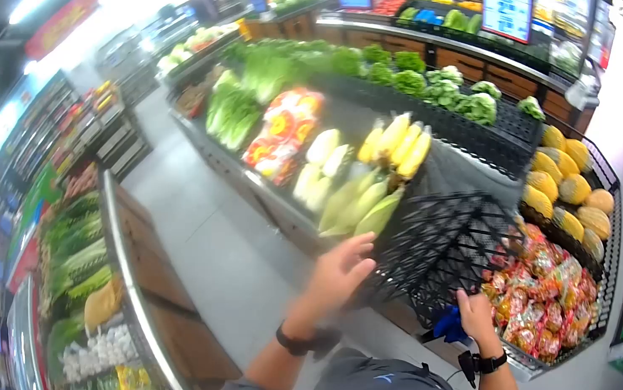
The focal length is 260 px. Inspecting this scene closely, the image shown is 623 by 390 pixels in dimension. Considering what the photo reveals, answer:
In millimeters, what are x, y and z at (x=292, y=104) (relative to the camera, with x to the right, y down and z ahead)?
(-93, -438, 1199)

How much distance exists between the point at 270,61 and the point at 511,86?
2.118 m

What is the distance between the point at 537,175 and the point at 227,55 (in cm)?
244.6

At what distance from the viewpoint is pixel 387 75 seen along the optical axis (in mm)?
1180

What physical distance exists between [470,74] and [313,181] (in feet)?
7.281

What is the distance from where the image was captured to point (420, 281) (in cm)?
56.3

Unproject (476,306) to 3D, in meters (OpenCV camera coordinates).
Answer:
(0.324, 0.223, 0.400)

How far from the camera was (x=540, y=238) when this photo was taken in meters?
0.680

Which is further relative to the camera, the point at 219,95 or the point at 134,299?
the point at 219,95

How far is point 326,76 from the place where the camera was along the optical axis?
4.267ft

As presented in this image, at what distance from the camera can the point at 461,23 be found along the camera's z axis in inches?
69.05

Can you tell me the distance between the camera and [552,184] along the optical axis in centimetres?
76.9

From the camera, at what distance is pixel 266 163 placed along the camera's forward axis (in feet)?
3.739

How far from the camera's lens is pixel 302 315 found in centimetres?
35.5

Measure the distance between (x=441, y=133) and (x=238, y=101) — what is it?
102.7 centimetres

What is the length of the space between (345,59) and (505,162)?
3.270ft

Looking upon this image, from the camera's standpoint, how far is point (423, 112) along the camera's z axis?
968 mm

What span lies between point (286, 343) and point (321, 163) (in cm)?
82.3

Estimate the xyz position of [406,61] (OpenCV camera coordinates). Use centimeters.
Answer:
(55.5, -78.8, 130.4)
